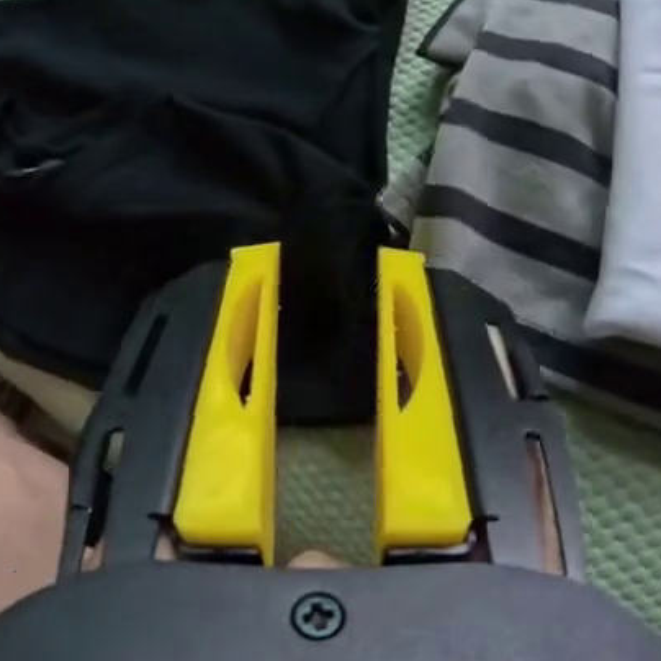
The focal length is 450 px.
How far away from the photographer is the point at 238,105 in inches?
7.81

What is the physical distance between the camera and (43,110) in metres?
0.26

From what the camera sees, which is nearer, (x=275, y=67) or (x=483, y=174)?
(x=483, y=174)

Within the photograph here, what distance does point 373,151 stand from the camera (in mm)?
183

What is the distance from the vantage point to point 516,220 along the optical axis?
13.9cm

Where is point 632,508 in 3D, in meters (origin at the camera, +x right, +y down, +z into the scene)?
(0.093, 0.058, 0.120)

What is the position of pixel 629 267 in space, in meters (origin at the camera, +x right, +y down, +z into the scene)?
(0.082, -0.015, 0.108)

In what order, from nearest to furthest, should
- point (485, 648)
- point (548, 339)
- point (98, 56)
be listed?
point (485, 648)
point (548, 339)
point (98, 56)

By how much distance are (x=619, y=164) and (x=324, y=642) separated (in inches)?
5.52

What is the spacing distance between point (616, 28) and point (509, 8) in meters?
0.04

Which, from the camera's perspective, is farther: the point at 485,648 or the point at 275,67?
the point at 275,67

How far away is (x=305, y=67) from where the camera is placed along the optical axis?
0.20 m

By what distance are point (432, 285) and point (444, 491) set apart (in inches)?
1.92

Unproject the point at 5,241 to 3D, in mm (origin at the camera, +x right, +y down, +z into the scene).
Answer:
(-221, -53, 259)

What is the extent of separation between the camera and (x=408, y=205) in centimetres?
15.8

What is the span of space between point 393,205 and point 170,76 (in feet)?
0.53

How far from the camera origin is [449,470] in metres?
0.07

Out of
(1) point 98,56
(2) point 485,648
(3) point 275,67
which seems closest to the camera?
(2) point 485,648

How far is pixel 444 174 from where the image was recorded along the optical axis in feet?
0.47

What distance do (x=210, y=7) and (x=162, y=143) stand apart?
0.330ft

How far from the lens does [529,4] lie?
134mm

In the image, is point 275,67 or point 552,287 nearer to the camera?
point 552,287

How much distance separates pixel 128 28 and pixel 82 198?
0.14 meters
